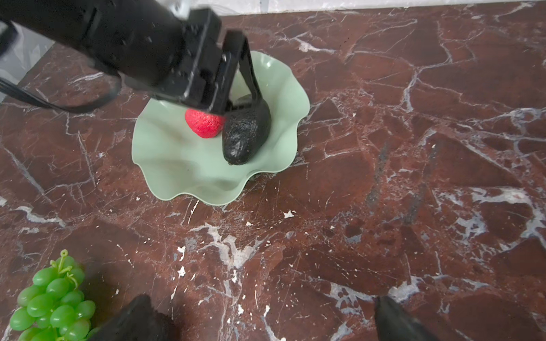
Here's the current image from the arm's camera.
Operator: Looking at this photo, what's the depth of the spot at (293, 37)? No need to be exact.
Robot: 0.44 meters
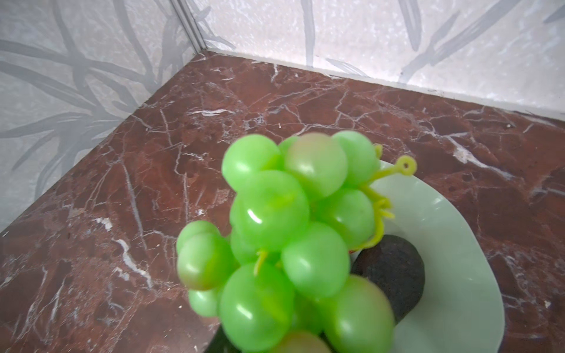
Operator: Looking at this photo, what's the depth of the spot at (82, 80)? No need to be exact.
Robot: 0.47 meters
